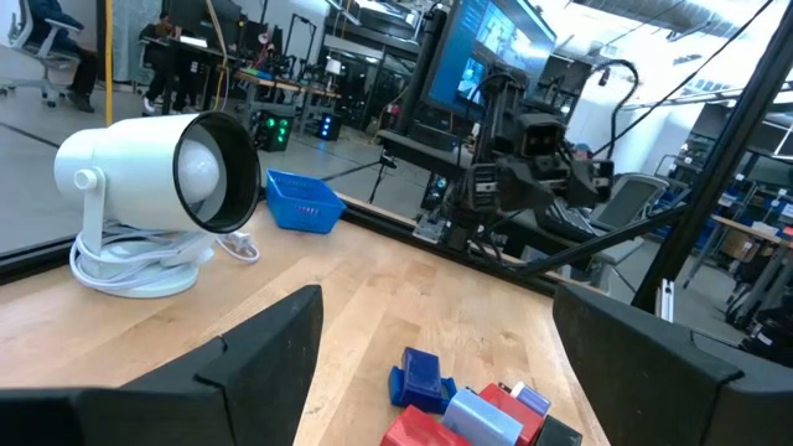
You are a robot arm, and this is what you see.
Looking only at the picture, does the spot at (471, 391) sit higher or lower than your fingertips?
lower

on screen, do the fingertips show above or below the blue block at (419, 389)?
above

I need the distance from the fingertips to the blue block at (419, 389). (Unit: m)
0.254

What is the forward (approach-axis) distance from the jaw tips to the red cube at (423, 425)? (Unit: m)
0.134

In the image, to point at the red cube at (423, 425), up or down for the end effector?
down

